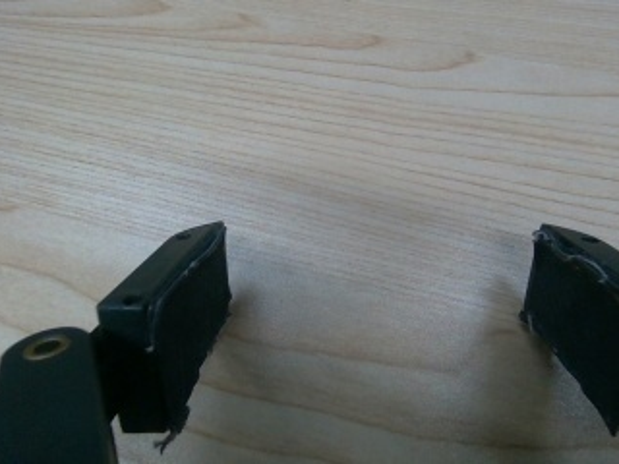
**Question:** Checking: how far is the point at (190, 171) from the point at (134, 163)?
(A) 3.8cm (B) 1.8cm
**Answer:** (B) 1.8cm

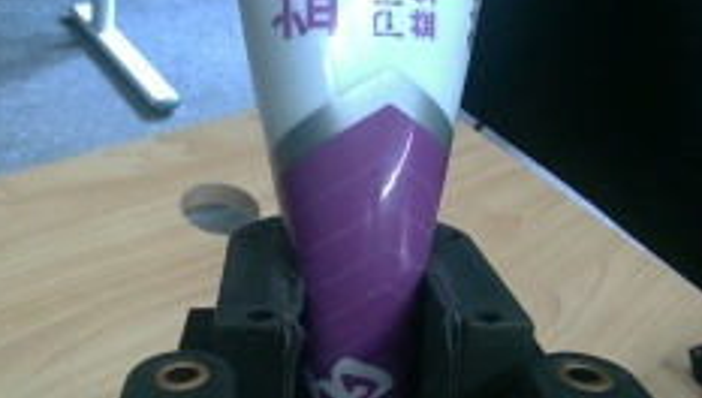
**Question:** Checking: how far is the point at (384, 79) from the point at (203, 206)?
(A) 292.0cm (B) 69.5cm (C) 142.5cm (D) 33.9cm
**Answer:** (D) 33.9cm

